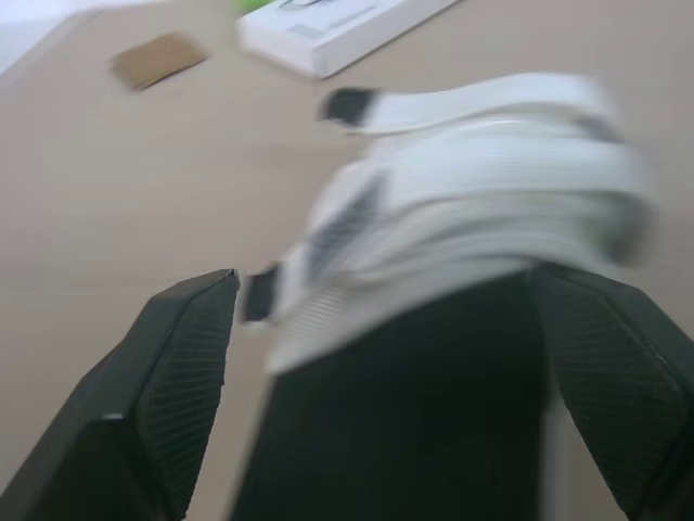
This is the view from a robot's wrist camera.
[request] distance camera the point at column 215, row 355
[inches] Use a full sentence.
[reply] The distance between the lens and the point at column 215, row 355 is 3.3 in.
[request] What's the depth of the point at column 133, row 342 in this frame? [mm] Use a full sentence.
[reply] The point at column 133, row 342 appears at a camera distance of 65 mm.
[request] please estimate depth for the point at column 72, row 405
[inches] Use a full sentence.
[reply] From the lens, the point at column 72, row 405 is about 2.3 in away.
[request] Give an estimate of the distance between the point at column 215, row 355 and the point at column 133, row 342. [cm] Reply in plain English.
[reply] Straight-line distance, the point at column 215, row 355 to the point at column 133, row 342: 2.1 cm.
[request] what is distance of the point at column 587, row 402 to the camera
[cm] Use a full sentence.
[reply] The distance from the camera to the point at column 587, row 402 is 7.8 cm.
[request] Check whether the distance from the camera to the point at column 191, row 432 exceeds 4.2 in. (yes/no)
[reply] No
